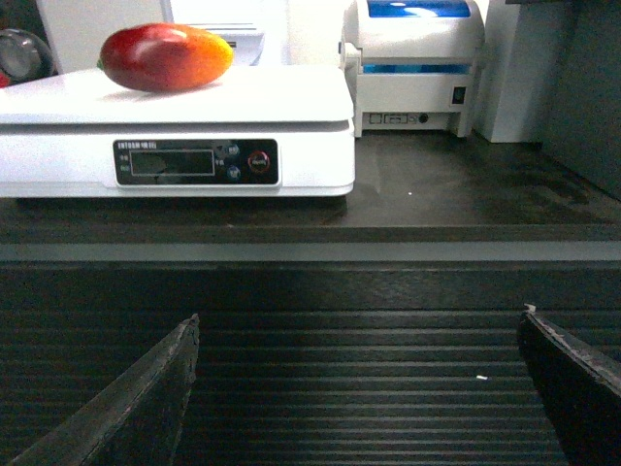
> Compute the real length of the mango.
Roughly 4.6 in.
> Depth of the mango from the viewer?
Roughly 13.2 in.
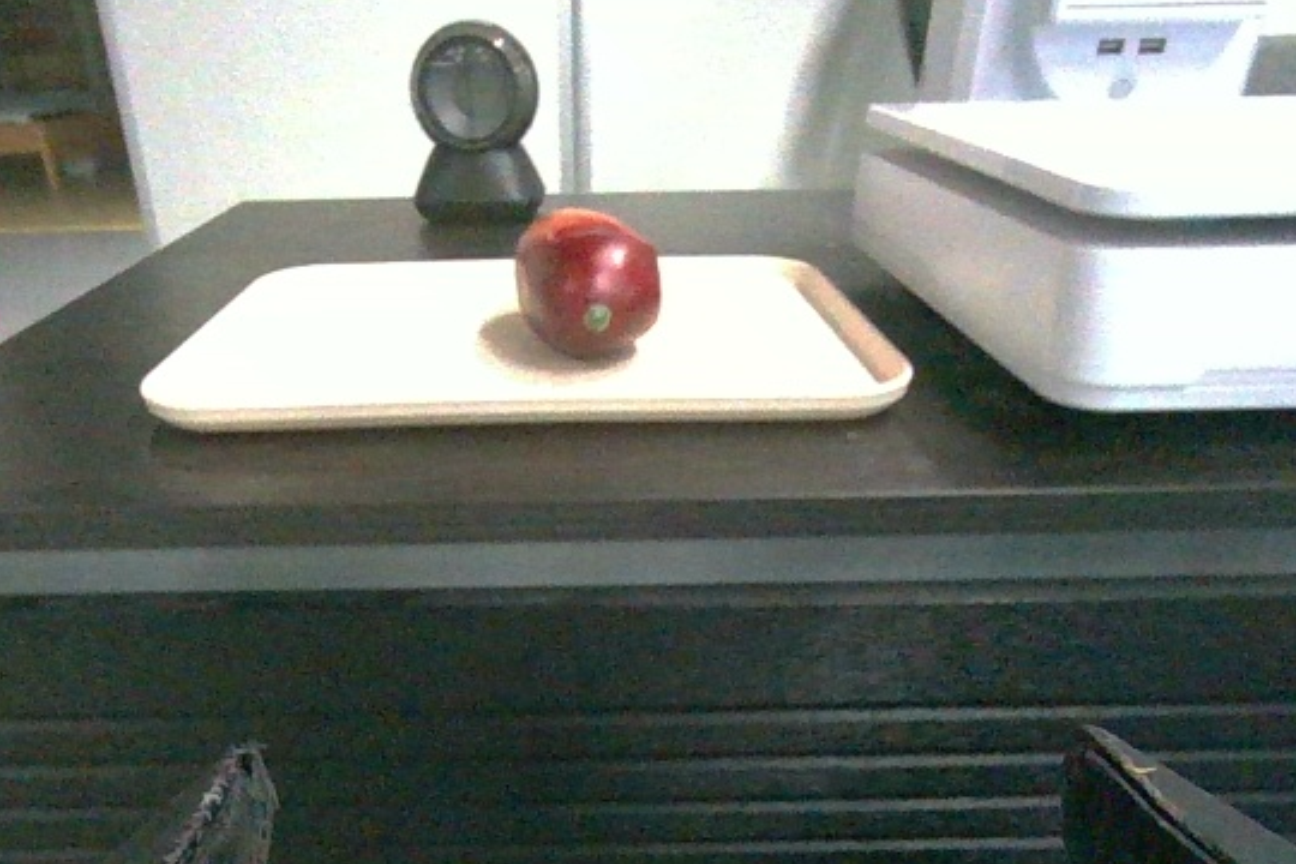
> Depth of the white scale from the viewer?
Roughly 12.0 in.
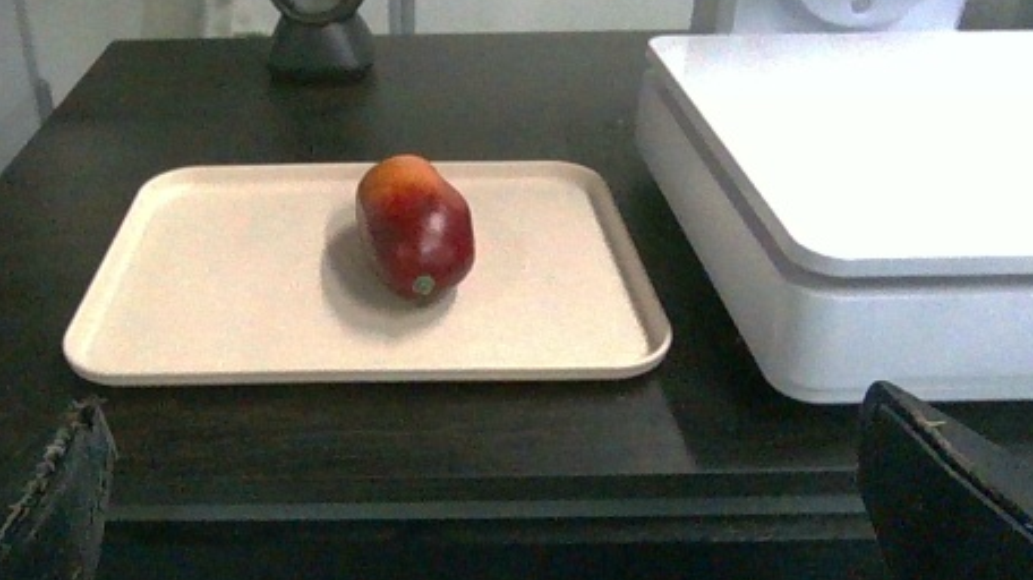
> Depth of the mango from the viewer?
Roughly 18.7 in.
